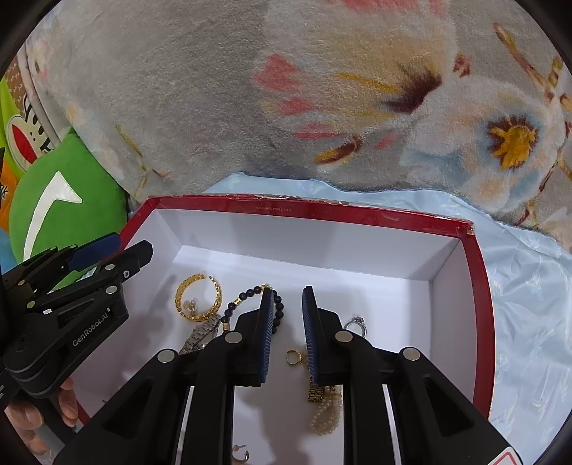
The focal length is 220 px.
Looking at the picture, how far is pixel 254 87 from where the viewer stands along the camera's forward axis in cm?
16.6

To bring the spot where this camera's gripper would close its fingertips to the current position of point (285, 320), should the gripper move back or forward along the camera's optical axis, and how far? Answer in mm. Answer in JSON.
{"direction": "forward", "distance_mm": 71}

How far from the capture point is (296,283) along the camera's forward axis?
22.4 cm

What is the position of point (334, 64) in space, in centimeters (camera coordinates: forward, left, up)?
(13.1, -3.7, 13.8)

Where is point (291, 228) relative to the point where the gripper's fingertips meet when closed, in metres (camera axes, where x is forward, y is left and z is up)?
(0.068, -0.003, 0.047)

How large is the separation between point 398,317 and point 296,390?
0.11m

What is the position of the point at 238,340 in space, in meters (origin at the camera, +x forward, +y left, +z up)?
(0.076, 0.018, -0.038)

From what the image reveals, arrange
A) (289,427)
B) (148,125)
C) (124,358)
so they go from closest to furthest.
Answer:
1. (289,427)
2. (124,358)
3. (148,125)

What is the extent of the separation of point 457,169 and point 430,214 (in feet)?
0.32

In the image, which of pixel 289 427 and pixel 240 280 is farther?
pixel 240 280

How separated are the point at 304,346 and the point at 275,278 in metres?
0.08

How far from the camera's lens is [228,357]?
0.224 ft

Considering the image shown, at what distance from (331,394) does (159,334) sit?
0.19 meters

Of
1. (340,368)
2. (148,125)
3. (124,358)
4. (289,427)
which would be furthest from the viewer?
(148,125)

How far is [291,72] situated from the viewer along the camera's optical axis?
0.15m

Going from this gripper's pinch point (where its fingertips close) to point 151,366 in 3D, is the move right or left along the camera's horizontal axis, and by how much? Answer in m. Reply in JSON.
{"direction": "left", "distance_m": 0.048}

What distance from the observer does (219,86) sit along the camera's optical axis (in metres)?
0.17

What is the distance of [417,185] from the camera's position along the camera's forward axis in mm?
218

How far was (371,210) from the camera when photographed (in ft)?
0.51

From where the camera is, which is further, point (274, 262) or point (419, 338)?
point (274, 262)

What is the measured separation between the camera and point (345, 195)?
23.5 centimetres

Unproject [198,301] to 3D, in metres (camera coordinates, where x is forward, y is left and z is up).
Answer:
(0.226, 0.098, -0.068)

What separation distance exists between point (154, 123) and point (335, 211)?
0.799 ft

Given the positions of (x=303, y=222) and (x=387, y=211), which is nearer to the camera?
(x=387, y=211)

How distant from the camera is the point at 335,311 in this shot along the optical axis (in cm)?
19.7

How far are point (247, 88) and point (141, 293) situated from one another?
0.25 metres

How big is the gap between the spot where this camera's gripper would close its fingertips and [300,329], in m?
0.08
